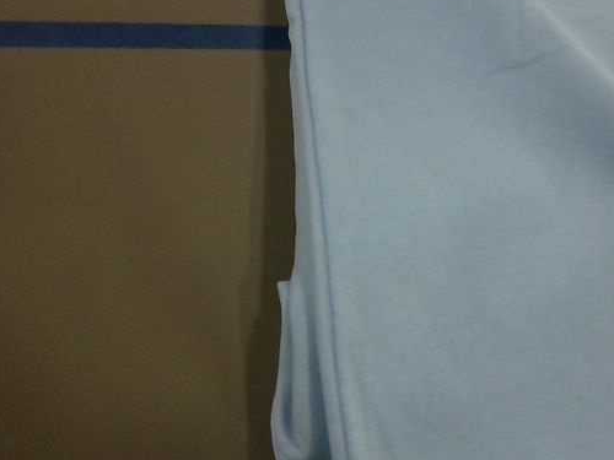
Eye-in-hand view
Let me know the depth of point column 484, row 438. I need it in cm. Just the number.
17.9

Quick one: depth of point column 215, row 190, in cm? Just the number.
18.7

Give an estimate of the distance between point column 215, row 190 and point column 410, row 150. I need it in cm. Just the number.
7.0

